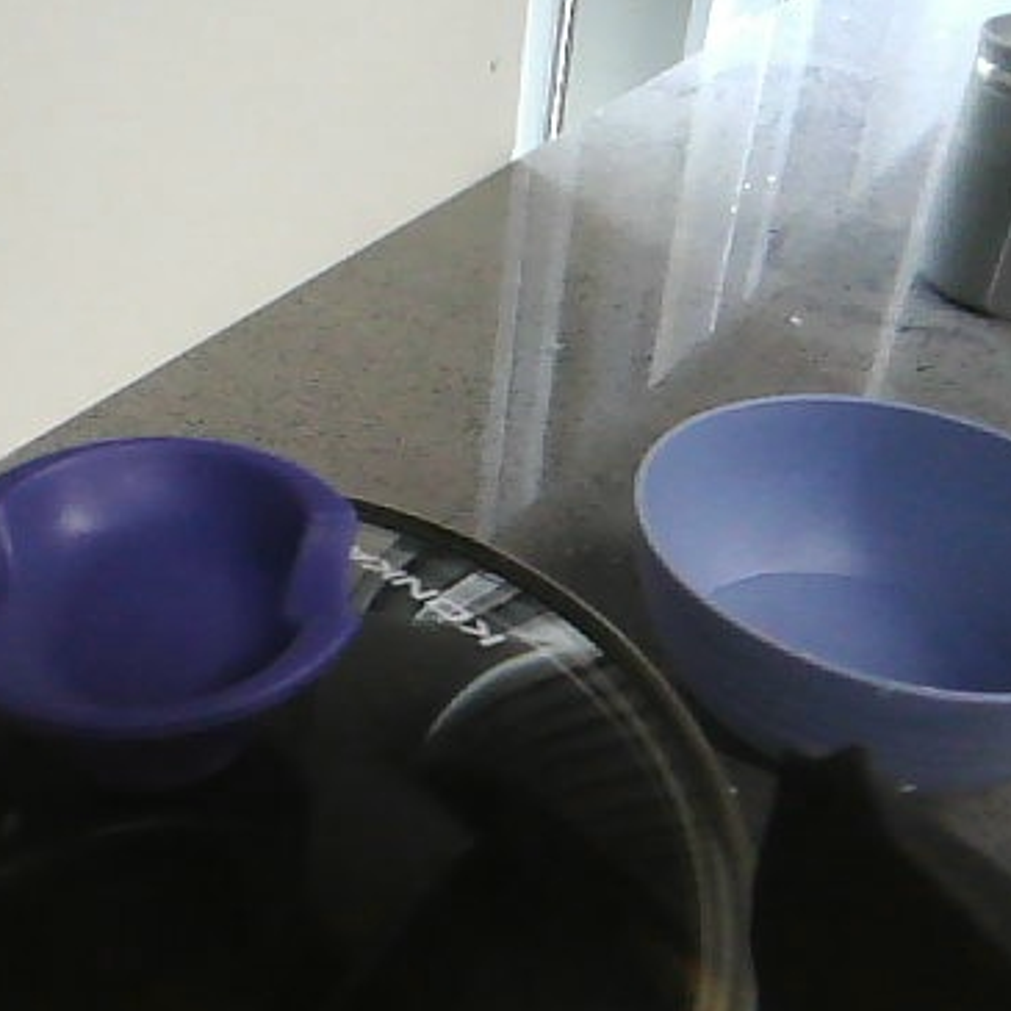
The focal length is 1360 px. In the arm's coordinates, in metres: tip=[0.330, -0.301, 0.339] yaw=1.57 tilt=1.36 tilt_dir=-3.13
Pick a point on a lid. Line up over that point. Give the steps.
Lid: at (439, 932)
Spot straight below the gripper: below the picture
Gap right in the picture ~ 0.016 m
Gap up in the picture ~ 0.036 m
Picture right, in the arm's axes = (cos(yaw), sin(yaw)) = (cos(1.57), sin(1.57)) = (0.001, 1.000)
Picture up, in the arm's axes = (-sin(yaw), cos(yaw)) = (-1.000, 0.001)
Move = gap right * picture right + gap up * picture up = 0.016 * (0.001, 1.000) + 0.036 * (-1.000, 0.001) = (-0.036, 0.016) m
Goal = tip + move = (0.330, -0.301) + (-0.036, 0.016) = (0.294, -0.285) m
Length of the move = sqrt((-0.036)**2 + 0.016**2) = 0.039 m
Lined up already (within 0.02 m)? 0.039 >= 0.02, so no
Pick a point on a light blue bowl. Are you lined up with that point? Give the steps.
Light blue bowl: at (893, 580)
Spot straight below the gripper: below the picture
Gap right in the picture ~ 0.195 m
Gap up in the picture ~ 0.285 m
Picture right, in the arm's axes = (cos(yaw), sin(yaw)) = (cos(1.57), sin(1.57)) = (0.001, 1.000)
Picture up, in the arm's axes = (-sin(yaw), cos(yaw)) = (-1.000, 0.001)
Move = gap right * picture right + gap up * picture up = 0.195 * (0.001, 1.000) + 0.285 * (-1.000, 0.001) = (-0.285, 0.195) m
Goal = tip + move = (0.330, -0.301) + (-0.285, 0.195) = (0.045, -0.106) m
Length of the move = sqrt((-0.285)**2 + 0.195**2) = 0.345 m
Lined up (within 0.02 m)? 0.345 >= 0.02, so no
